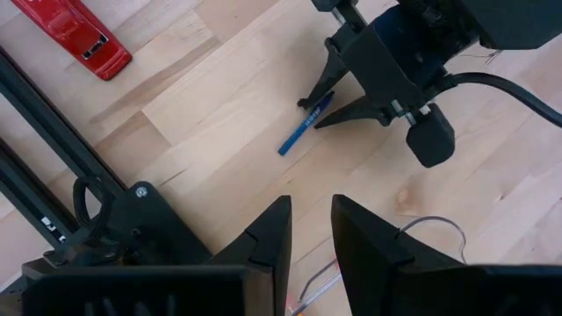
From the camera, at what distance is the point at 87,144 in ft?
0.896

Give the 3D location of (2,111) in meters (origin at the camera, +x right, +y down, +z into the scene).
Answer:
(-0.269, -0.047, 0.269)

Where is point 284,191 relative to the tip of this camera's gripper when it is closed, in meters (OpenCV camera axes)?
(-0.009, 0.014, 0.189)

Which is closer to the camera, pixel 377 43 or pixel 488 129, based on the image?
pixel 377 43

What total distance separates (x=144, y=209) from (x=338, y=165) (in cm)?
19.6

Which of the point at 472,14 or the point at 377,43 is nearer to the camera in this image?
the point at 472,14

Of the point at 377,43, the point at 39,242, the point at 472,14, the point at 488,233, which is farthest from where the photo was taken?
the point at 488,233

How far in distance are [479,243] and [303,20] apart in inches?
12.49

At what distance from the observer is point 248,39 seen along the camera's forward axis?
0.978 ft

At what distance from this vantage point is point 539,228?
1.077 ft

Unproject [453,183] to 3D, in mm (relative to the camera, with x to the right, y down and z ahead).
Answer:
(191, 25, 318)

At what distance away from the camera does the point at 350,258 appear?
0.076 m

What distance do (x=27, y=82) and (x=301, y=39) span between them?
269mm

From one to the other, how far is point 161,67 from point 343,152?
0.685 feet

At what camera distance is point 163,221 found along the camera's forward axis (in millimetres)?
261

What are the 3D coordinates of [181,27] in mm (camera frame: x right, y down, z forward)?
(-105, -137, 291)

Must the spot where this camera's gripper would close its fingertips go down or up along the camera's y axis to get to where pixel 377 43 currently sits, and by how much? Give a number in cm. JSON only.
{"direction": "up", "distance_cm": 9.6}

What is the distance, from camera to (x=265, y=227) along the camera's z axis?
7.6cm

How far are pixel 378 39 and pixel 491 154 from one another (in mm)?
238

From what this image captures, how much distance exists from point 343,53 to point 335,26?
0.126m

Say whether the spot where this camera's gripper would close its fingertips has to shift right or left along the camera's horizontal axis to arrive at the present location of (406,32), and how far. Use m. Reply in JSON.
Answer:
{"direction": "right", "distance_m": 0.072}

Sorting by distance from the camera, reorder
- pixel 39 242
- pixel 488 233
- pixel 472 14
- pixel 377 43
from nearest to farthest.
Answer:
pixel 472 14, pixel 377 43, pixel 39 242, pixel 488 233

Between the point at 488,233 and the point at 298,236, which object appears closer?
the point at 298,236

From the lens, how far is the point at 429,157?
23.0 centimetres

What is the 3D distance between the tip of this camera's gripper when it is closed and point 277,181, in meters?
0.189

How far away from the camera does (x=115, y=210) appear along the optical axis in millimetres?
255

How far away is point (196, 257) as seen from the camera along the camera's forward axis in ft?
0.862
